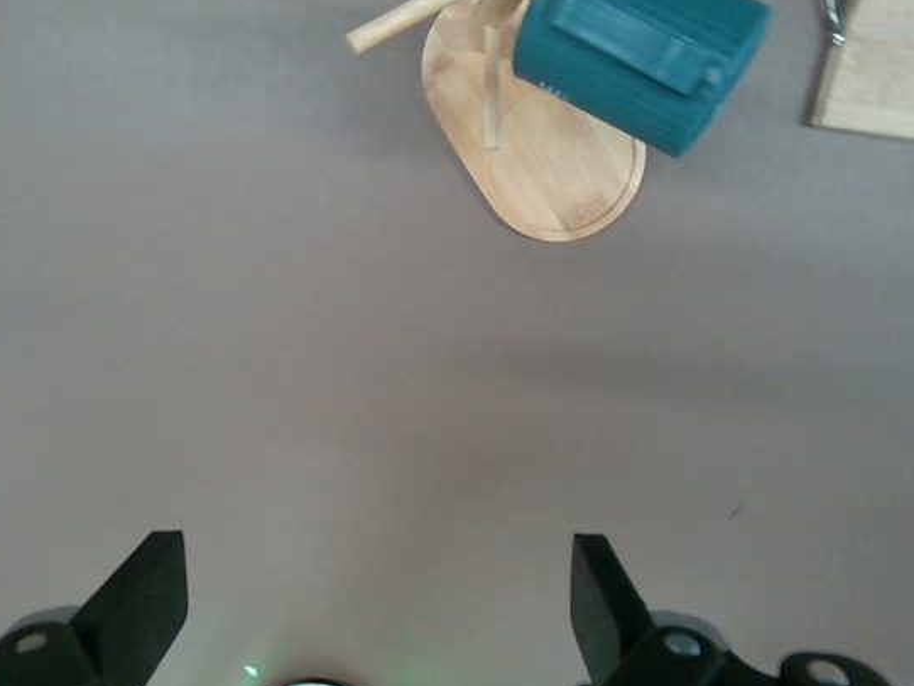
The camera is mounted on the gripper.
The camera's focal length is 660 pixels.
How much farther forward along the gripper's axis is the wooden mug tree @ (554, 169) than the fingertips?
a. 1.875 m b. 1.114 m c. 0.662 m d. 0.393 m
d
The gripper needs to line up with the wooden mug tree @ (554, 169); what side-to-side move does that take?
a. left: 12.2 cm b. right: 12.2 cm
b
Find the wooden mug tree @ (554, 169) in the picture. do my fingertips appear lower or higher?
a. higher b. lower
b
